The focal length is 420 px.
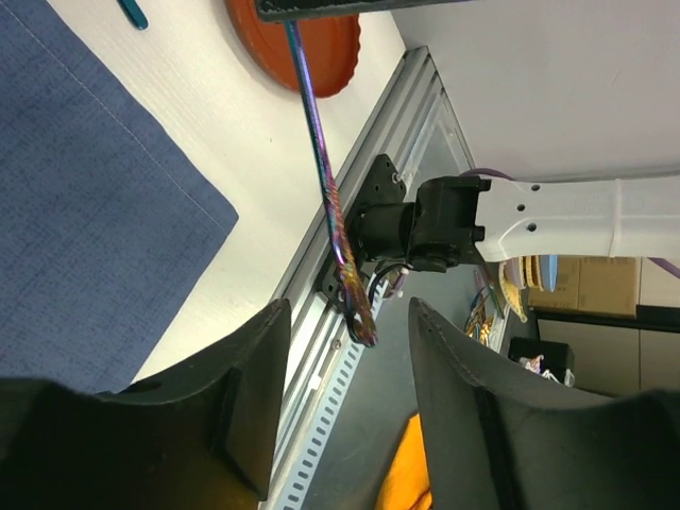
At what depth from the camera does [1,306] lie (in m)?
0.218

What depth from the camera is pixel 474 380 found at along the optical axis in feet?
0.254

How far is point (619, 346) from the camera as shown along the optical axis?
2.982 meters

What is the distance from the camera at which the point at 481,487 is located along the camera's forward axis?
0.069 meters

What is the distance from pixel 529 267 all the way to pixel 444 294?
1.069 ft

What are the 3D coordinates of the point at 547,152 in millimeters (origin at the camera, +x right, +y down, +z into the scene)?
(329, -168, 670)

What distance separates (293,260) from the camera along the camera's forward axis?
0.400 meters

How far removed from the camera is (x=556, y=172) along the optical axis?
0.696m

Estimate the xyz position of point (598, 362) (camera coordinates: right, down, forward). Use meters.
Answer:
(1.907, 0.807, 3.094)

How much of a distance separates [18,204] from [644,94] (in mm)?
667

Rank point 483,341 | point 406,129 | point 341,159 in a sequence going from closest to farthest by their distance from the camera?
point 341,159 < point 406,129 < point 483,341

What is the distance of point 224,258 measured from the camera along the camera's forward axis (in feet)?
1.102

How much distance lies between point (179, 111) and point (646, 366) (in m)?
3.562

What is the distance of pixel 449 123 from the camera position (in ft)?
2.222

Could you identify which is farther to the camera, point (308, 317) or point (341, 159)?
point (341, 159)

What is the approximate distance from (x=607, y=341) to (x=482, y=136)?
2992 millimetres

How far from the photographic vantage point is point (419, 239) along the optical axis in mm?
389

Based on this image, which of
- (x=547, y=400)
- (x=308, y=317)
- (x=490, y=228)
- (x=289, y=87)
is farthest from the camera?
(x=308, y=317)

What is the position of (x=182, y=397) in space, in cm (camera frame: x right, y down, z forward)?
(-2.6, 2.2, 6.5)

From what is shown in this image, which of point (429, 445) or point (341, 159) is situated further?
point (341, 159)

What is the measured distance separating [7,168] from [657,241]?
0.415 m

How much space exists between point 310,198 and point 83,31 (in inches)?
8.80
